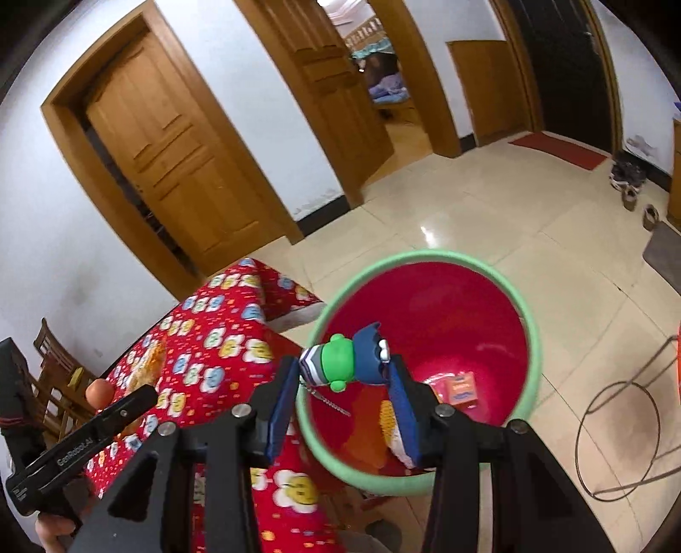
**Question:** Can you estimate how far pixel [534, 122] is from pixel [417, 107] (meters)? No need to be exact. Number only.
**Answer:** 1.1

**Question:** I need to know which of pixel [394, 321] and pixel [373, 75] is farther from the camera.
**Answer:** pixel [373, 75]

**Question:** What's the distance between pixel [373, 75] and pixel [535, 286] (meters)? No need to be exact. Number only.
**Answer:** 4.1

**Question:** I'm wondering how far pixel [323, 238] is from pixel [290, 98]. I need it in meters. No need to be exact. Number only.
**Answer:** 0.9

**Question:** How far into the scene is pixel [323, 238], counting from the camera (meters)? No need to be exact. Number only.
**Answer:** 1.5

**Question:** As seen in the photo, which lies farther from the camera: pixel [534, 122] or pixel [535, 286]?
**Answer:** pixel [534, 122]

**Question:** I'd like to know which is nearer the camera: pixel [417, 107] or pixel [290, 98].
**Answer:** pixel [290, 98]

